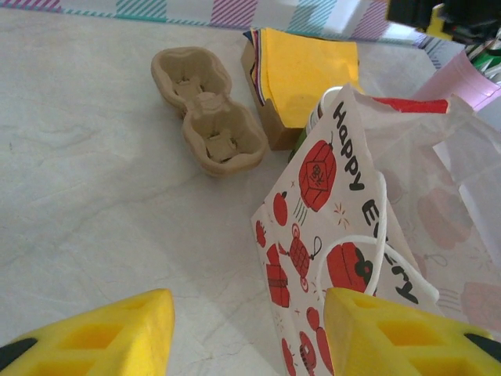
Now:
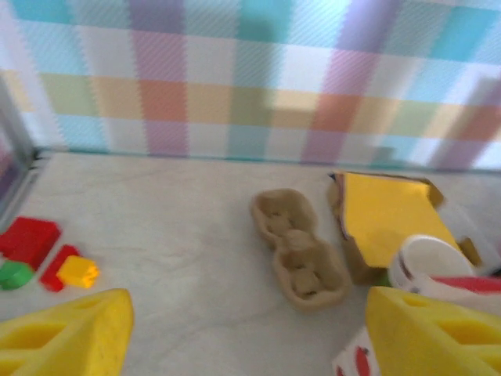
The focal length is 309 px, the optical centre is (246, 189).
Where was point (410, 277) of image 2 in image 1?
[327, 126]
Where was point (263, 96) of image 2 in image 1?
out of view
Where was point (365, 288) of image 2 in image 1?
[285, 152]
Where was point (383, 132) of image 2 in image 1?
out of view
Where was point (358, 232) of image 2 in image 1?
[276, 94]
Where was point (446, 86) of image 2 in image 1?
out of view
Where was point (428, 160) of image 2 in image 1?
[344, 27]
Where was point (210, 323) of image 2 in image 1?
[116, 201]
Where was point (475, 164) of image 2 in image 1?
[387, 35]
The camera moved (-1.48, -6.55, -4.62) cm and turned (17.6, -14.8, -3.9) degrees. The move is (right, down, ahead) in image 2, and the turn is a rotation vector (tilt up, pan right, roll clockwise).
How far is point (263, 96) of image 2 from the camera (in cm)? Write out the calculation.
Same point in image 1: out of view, so can't triangulate
Estimated depth ≈ 60.4 cm
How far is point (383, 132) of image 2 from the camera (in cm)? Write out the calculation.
Same point in image 1: out of view, so can't triangulate
Estimated depth ≈ 68.2 cm
